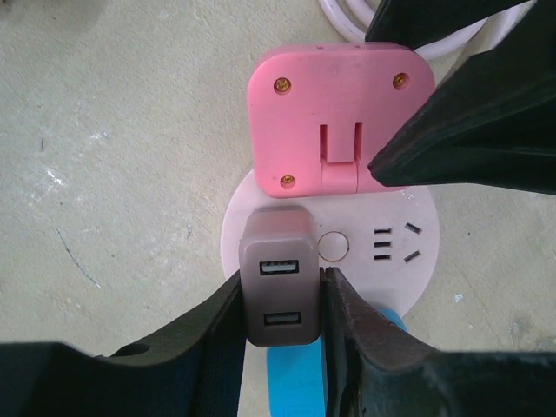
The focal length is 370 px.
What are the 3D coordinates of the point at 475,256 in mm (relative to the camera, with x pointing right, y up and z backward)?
(111, -27, -199)

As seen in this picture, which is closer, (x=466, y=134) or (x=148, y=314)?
(x=466, y=134)

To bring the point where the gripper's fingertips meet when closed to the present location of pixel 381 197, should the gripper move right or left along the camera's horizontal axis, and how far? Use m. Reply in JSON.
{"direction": "right", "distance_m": 0.040}

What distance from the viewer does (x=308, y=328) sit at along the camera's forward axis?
12.3 cm

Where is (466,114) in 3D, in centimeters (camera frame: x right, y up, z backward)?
(3.9, 1.9, -7.3)

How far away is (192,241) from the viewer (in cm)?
19.3

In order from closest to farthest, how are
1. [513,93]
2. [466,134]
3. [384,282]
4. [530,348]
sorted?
[513,93], [466,134], [384,282], [530,348]

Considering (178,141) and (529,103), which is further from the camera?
(178,141)

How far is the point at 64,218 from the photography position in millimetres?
190

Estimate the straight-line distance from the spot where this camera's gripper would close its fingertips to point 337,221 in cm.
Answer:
3.3

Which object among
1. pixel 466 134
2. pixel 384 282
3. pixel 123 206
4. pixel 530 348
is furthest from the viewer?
pixel 530 348

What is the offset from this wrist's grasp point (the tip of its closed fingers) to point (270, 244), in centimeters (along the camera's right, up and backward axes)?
(-0.7, 1.4, 3.0)

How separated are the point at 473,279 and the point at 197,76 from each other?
0.594 feet

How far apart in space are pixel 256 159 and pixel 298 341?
0.07 m

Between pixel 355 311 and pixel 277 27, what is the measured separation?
0.444 ft

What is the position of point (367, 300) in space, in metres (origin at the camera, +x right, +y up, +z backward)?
(0.042, -0.043, -0.171)

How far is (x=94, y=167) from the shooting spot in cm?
18.5

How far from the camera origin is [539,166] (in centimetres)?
9.2

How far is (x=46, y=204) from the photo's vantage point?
188 millimetres

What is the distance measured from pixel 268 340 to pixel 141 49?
13.9 cm

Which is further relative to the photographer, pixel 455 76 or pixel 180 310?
pixel 180 310

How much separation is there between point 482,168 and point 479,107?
0.120ft

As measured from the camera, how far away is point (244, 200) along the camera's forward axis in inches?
6.57

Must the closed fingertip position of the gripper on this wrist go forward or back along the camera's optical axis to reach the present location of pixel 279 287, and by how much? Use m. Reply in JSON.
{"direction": "back", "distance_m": 0.028}

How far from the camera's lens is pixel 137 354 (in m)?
0.07

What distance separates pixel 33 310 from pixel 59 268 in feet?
0.09

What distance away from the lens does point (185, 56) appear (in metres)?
0.17
